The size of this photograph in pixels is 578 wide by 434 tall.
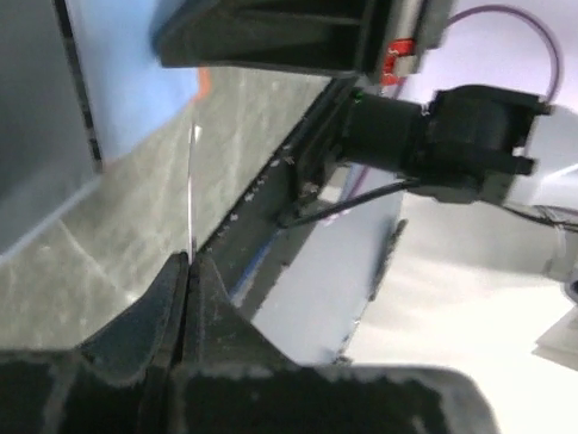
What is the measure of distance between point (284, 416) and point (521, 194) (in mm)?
394

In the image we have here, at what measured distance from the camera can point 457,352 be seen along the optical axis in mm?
1322

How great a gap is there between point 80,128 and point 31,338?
91 mm

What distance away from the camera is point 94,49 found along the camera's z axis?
166mm

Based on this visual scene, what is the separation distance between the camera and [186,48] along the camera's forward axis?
197 mm

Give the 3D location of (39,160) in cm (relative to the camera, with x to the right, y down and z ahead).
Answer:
(-8.0, -1.8, 15.5)

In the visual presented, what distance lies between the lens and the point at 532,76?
26.46 inches

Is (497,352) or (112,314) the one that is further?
(497,352)

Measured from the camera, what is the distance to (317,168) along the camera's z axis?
0.427m

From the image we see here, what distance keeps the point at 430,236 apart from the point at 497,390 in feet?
1.523

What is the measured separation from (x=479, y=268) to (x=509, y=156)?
0.811 metres

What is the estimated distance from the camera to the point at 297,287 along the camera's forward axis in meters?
0.514

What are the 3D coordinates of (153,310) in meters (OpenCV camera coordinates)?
(-0.026, 0.018, 0.097)

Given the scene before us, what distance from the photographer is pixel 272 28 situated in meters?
0.199

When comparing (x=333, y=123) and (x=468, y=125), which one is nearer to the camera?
(x=468, y=125)

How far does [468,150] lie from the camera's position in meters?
0.389

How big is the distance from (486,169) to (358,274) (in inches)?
16.66

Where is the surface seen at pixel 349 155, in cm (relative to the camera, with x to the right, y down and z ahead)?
(5.1, -5.3, 45.4)

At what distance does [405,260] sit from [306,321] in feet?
2.235

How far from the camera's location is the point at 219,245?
32.8 cm

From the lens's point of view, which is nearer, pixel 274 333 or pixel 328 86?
pixel 328 86

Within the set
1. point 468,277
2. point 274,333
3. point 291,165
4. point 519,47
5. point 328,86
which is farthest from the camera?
point 468,277

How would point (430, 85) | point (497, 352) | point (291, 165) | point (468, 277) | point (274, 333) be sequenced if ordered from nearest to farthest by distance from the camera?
point (291, 165) < point (274, 333) < point (430, 85) < point (468, 277) < point (497, 352)
